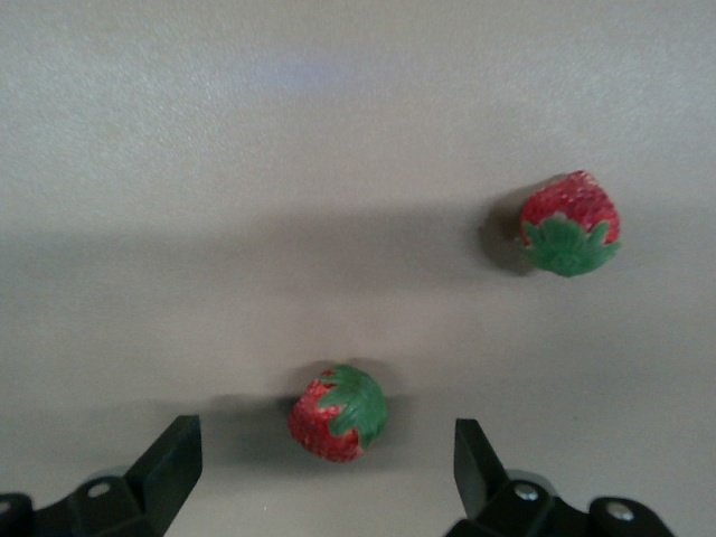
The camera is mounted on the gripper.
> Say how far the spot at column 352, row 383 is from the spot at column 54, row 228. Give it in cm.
11.3cm
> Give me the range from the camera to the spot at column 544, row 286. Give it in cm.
16.4cm
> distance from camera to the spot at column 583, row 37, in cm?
14.4cm
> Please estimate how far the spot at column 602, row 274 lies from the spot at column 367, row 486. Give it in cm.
12.5cm
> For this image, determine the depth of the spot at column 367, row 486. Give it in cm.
17.6cm
